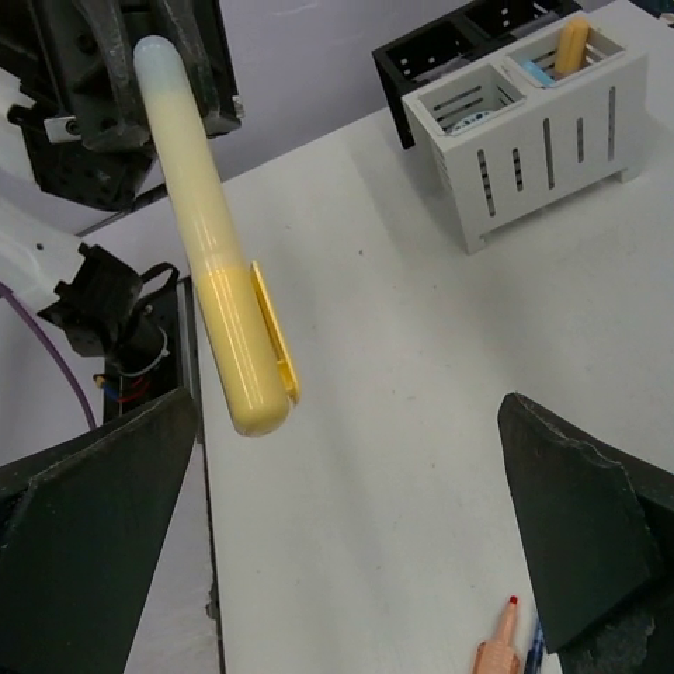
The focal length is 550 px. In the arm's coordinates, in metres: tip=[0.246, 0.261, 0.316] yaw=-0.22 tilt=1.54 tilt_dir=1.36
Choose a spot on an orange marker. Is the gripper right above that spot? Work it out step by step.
Orange marker: pixel (489, 653)
Spot straight below the gripper: (485, 622)
Gap right in the picture ≈ 0.001 m
Gap up in the picture ≈ -0.020 m
Picture right, in the arm's axes = (cos(yaw), sin(yaw)) = (cos(-0.22), sin(-0.22)) = (0.976, -0.218)
Picture up, in the arm's axes = (-sin(yaw), cos(yaw)) = (0.218, 0.976)
Move = gap right × picture right + gap up × picture up = 0.001 × (0.976, -0.218) + (-0.020) × (0.218, 0.976) = (-0.003, -0.020) m
Goal = tip + move = (0.246, 0.261) + (-0.003, -0.020) = (0.243, 0.241) m
Length of the move = √((-0.003)² + (-0.020)²) = 0.02022 m
Lined up (within 0.02 m)? 0.02022 ≥ 0.02, so no
